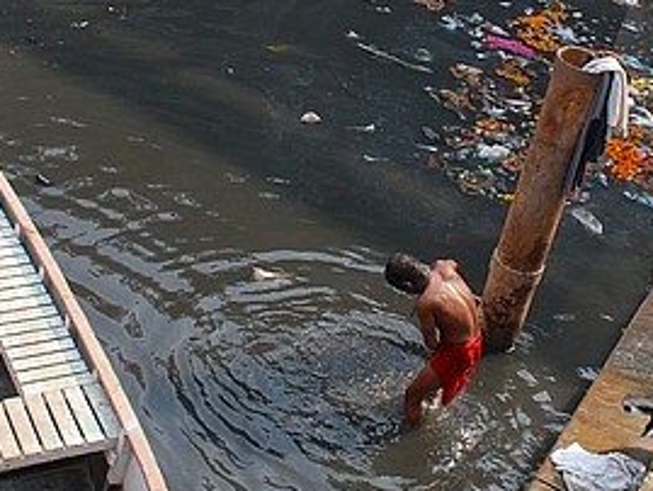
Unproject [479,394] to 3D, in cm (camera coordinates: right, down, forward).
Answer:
(100, 97, 686)

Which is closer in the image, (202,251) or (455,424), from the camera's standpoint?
(455,424)

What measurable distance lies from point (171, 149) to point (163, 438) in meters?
3.57

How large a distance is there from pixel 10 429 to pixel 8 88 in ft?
17.8

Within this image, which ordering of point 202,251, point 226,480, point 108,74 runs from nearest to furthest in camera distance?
point 226,480 → point 202,251 → point 108,74

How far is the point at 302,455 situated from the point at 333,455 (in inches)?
7.4

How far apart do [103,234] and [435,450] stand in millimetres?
3190

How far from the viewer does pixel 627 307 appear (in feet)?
26.4

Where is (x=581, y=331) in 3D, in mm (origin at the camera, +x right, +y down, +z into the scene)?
(1879, 634, 7713)

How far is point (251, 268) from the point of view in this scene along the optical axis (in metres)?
7.82

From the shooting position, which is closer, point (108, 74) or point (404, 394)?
point (404, 394)

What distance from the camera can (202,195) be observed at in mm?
8664

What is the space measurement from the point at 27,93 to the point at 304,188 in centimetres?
286

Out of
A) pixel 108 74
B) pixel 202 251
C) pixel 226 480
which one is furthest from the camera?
pixel 108 74

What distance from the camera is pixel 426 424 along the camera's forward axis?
653cm

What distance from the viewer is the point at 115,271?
302 inches

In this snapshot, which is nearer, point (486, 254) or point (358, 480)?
point (358, 480)

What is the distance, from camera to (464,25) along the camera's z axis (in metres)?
12.1

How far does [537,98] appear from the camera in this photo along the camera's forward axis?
10.5 metres

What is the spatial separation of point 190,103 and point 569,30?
194 inches

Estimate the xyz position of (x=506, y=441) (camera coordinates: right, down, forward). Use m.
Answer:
(1.12, 1.21, 6.55)

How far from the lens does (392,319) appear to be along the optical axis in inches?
289

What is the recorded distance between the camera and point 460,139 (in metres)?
9.69
